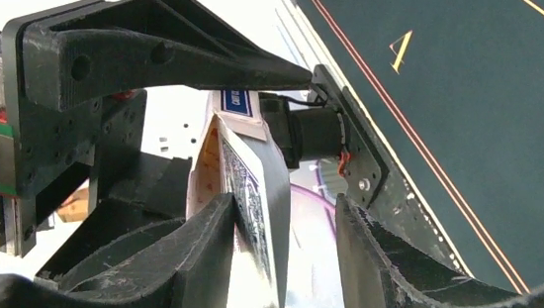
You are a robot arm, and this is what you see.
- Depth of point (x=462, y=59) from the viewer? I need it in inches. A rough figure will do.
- I'd estimate 13 in.
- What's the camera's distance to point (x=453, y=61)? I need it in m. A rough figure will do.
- Maybe 0.33 m.
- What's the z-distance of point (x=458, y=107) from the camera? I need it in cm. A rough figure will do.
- Roughly 34 cm from the viewpoint.
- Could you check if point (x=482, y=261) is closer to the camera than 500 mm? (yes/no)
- yes
